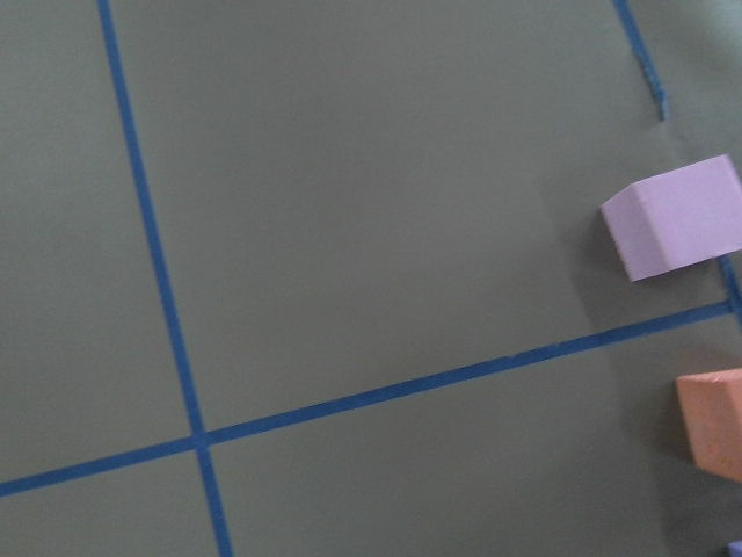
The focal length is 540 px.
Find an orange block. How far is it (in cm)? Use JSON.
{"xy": [710, 395], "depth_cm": 33.7}
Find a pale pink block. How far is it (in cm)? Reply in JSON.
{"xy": [676, 219], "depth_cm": 33.3}
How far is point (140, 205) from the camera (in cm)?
41.4
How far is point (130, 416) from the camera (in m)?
0.393
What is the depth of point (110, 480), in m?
0.388
